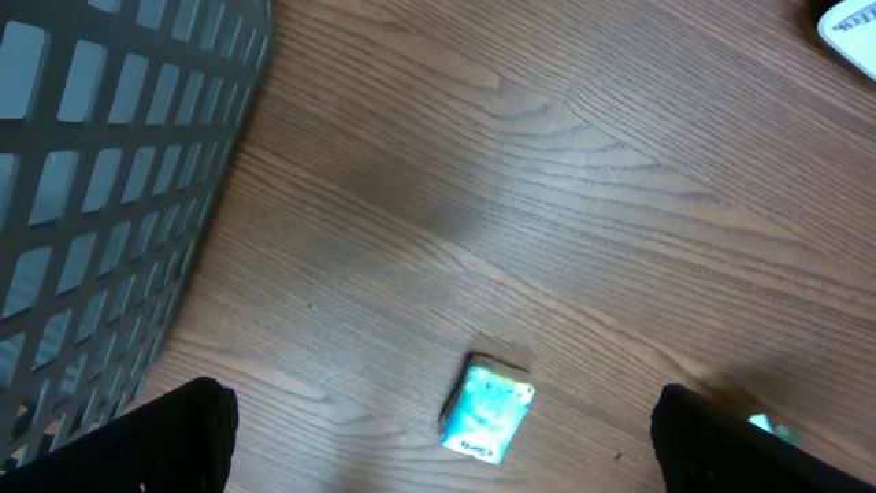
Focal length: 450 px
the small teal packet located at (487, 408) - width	0.055 m
